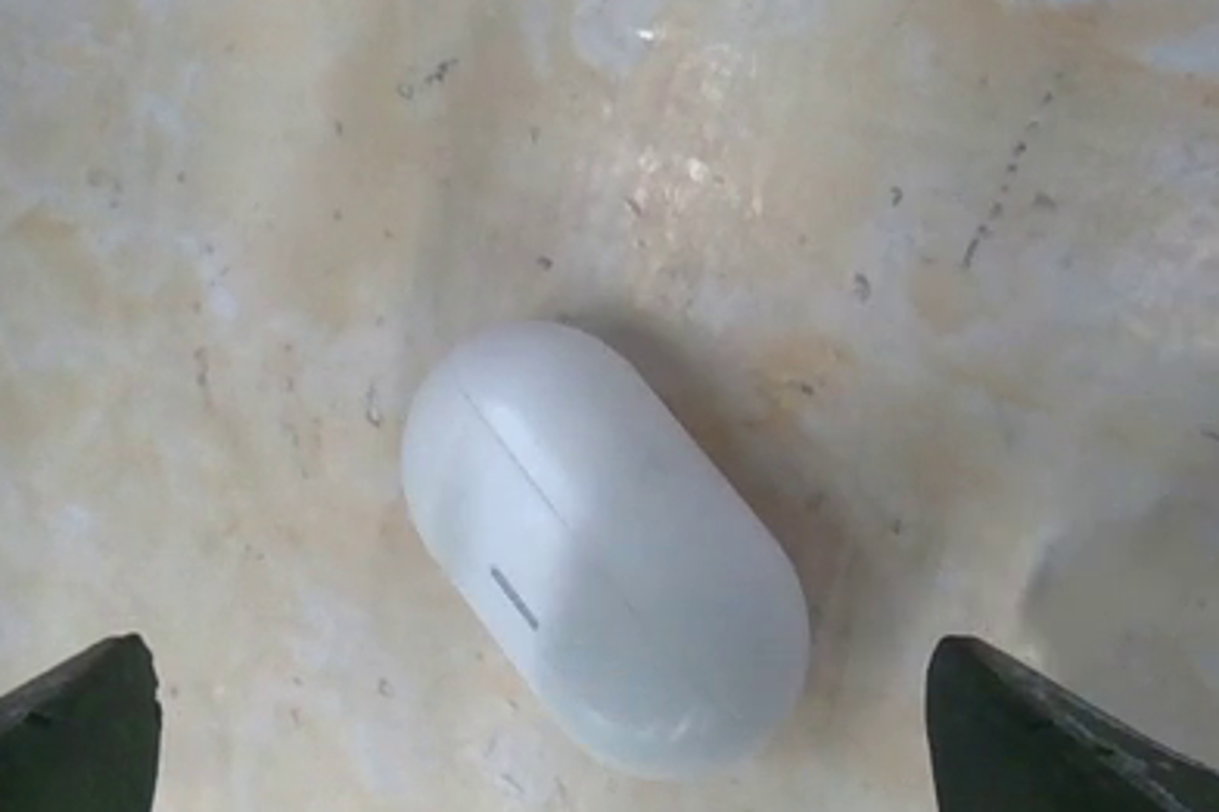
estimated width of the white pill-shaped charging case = 0.037 metres
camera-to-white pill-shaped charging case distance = 0.170 metres
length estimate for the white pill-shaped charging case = 0.068 metres
